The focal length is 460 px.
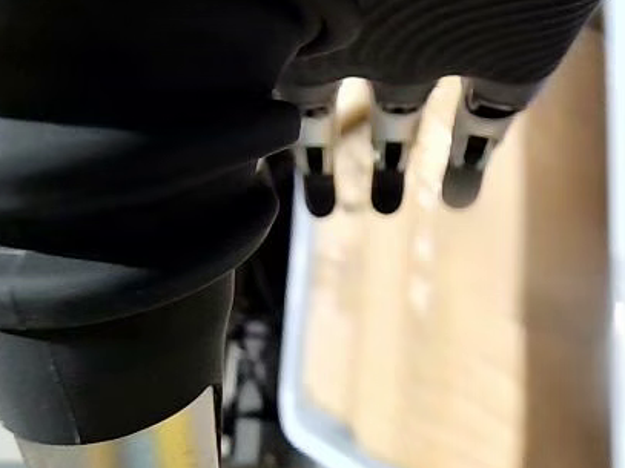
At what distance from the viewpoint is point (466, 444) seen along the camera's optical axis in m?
0.27

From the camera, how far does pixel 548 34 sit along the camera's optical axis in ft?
0.28

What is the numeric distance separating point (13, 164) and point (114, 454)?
4.9 cm

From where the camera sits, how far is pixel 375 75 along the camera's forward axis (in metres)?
0.10

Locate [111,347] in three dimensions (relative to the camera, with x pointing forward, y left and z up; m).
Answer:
(0.064, 0.027, -0.015)

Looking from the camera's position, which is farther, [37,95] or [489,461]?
[489,461]

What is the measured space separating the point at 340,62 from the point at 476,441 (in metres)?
0.24

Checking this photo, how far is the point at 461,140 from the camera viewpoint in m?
0.14

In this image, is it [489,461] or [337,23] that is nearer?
[337,23]

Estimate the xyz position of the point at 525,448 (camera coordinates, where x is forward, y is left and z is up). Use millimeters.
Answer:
(240, -115, -115)

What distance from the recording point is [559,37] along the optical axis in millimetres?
88

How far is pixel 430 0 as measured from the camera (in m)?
0.08

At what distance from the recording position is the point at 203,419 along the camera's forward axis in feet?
0.26

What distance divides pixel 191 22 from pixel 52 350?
0.147 ft

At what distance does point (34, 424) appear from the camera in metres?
0.07

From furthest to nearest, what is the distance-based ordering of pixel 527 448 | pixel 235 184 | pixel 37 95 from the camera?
pixel 527 448, pixel 235 184, pixel 37 95

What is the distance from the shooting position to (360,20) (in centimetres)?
7.3

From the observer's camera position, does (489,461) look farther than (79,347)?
Yes

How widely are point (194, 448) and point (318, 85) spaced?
0.281 ft

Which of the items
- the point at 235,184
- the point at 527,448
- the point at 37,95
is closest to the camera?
the point at 37,95

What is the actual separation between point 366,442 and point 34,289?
36.3 cm

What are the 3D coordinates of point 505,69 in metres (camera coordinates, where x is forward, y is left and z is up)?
(0.098, -0.041, 0.034)

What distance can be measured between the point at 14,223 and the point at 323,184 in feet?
0.42
